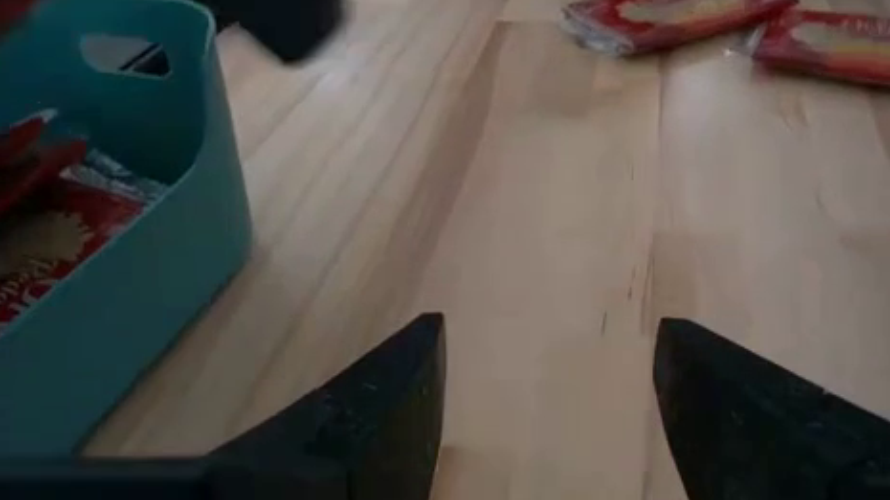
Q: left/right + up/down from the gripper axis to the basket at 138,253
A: 151 mm to the left, 30 mm down
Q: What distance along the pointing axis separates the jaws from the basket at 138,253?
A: 124 mm
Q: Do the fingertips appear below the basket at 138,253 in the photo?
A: yes
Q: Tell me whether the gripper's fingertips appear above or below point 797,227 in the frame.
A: below
